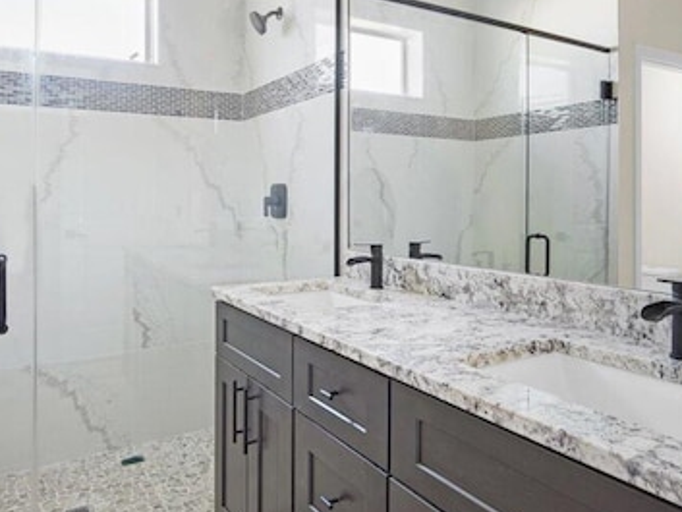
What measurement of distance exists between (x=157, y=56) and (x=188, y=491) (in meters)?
1.84

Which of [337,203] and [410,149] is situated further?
[337,203]

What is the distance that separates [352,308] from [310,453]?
1.46 feet

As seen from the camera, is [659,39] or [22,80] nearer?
[659,39]

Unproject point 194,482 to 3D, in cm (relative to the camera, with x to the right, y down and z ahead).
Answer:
(-61, 91, 241)

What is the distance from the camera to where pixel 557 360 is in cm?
130

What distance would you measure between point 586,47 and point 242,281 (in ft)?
5.77

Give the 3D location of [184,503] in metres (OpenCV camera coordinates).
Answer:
(-0.63, 0.96, 2.34)

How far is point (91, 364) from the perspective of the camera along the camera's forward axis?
7.87ft

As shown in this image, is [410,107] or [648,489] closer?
[648,489]

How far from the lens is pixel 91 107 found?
2305 millimetres

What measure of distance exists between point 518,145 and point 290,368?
88cm

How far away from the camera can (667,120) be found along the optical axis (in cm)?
124

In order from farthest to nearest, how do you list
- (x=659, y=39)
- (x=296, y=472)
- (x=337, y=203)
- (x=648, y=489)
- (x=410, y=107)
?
(x=337, y=203), (x=410, y=107), (x=296, y=472), (x=659, y=39), (x=648, y=489)

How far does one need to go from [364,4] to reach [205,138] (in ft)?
3.01

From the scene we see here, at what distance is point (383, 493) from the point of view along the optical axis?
120cm

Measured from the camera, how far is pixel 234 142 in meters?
2.57

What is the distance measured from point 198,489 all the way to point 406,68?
1837 millimetres

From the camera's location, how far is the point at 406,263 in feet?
6.69

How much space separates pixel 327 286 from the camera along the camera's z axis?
2210mm

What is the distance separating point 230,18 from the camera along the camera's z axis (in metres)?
2.53

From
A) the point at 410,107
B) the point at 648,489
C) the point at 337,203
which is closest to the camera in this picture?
the point at 648,489

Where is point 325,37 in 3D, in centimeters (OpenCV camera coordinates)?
(-7, -94, 235)
